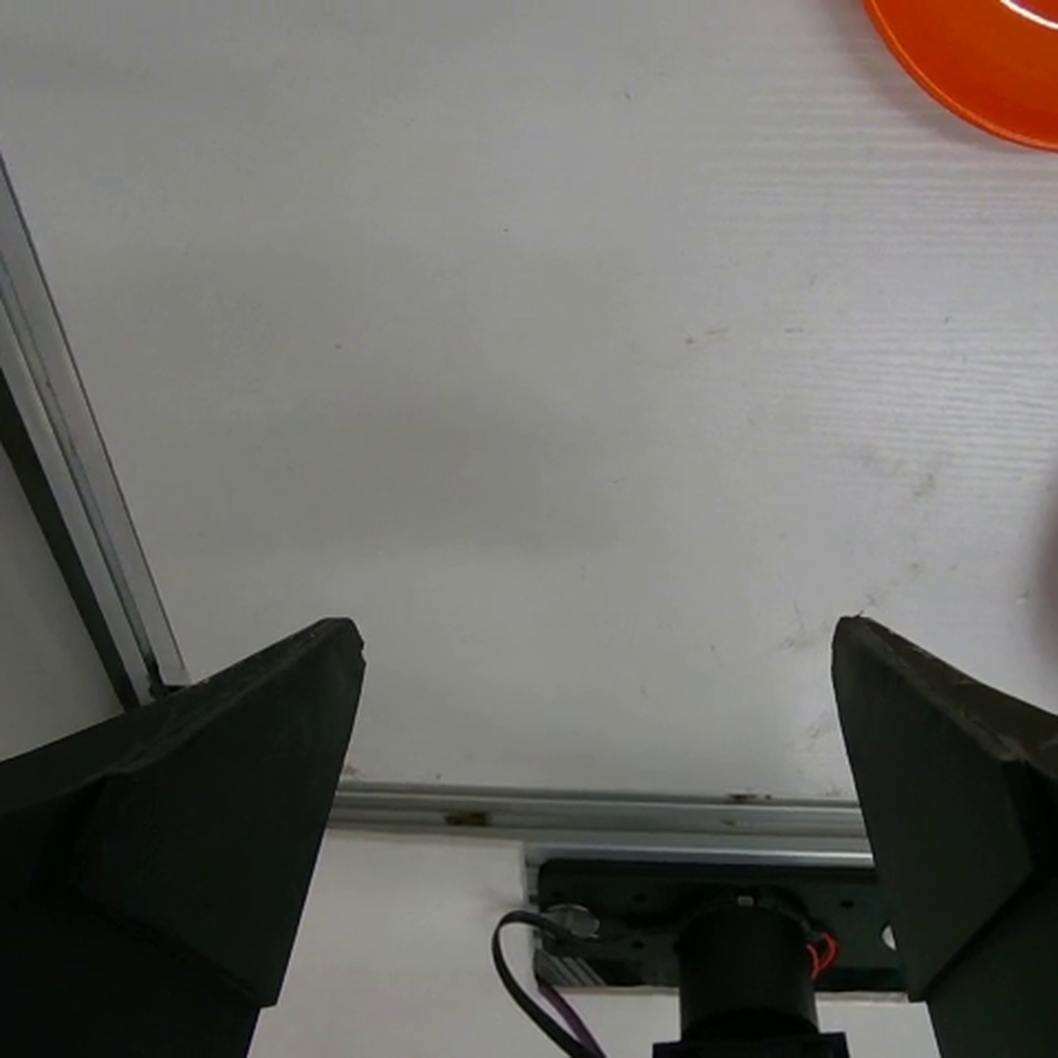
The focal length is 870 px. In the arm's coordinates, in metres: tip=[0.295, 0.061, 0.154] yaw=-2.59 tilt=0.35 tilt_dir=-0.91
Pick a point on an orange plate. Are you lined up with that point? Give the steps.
Orange plate: pixel (1054, 76)
Going straight down, the gripper lands at: (623, 358)
Gap right in the picture ≈ 0.110 m
Gap up in the picture ≈ 0.079 m
Picture right, in the arm's axes = (cos(yaw), sin(yaw)) = (cos(-2.59), sin(-2.59)) = (-0.852, -0.524)
Picture up, in the arm's axes = (-sin(yaw), cos(yaw)) = (0.524, -0.852)
Move = gap right * picture right + gap up * picture up = 0.110 * (-0.852, -0.524) + 0.079 * (0.524, -0.852) = (-0.052, -0.125) m
Goal = tip + move = (0.295, 0.061) + (-0.052, -0.125) = (0.243, -0.064) m
Length of the move = sqrt((-0.052)^2 + (-0.125)^2) = 0.135 m
Lined up (within 0.02 m)? 0.135 >= 0.02, so no
